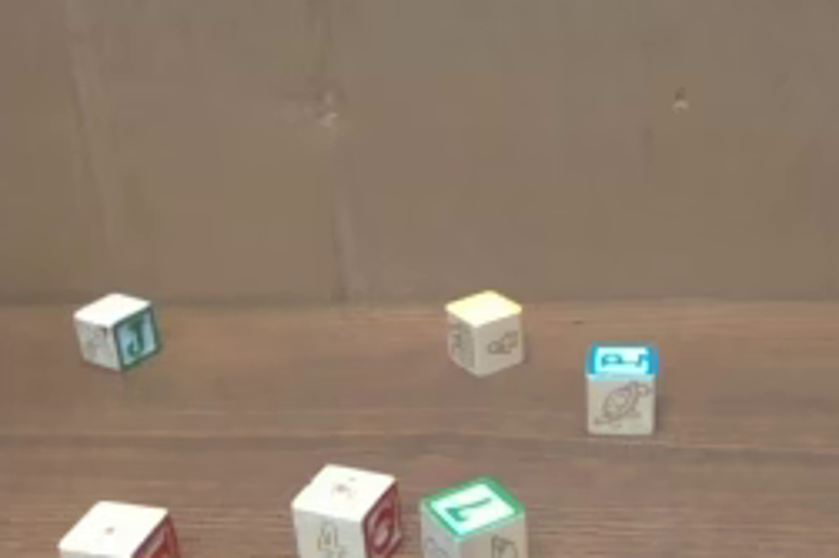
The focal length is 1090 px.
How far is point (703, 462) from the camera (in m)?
0.463
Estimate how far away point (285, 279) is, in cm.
65.3
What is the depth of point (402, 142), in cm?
60.4
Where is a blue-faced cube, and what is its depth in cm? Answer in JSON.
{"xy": [620, 365], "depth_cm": 48.3}
